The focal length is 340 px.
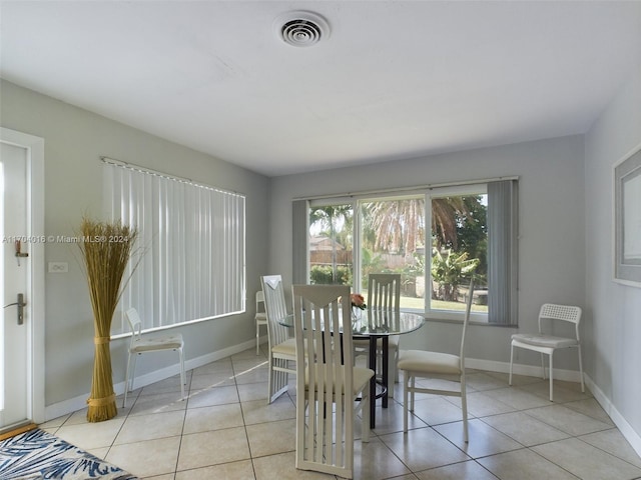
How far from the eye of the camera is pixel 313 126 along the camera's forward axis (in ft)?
10.7

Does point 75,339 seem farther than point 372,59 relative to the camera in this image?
Yes

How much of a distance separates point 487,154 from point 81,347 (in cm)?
454

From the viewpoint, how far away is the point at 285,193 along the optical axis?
17.3 feet

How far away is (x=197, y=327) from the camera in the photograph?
13.2 feet

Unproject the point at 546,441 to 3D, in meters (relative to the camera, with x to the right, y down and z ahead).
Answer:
(1.59, 1.42, 2.37)

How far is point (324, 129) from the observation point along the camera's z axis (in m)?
3.36

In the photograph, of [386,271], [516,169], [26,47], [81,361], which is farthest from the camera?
[386,271]

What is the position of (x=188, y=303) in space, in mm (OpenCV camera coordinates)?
(-1529, 738, 3922)

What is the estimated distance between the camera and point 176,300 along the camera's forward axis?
378 centimetres

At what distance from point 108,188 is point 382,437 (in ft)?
10.3

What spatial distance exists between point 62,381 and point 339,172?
12.5ft

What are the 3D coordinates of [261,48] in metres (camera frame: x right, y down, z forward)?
(-0.35, -1.14, 2.02)

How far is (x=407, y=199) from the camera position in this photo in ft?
14.6

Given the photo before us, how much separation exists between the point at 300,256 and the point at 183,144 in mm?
2199

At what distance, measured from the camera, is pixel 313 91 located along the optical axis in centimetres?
256

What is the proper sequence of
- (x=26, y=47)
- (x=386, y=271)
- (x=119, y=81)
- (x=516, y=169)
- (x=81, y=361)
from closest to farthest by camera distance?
(x=26, y=47), (x=119, y=81), (x=81, y=361), (x=516, y=169), (x=386, y=271)

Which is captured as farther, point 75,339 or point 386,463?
point 75,339

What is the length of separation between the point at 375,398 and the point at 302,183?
3358 mm

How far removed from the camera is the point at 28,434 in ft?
7.97

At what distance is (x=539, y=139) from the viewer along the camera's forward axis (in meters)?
3.68

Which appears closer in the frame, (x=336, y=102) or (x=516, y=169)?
(x=336, y=102)

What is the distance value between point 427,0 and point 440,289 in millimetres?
3292
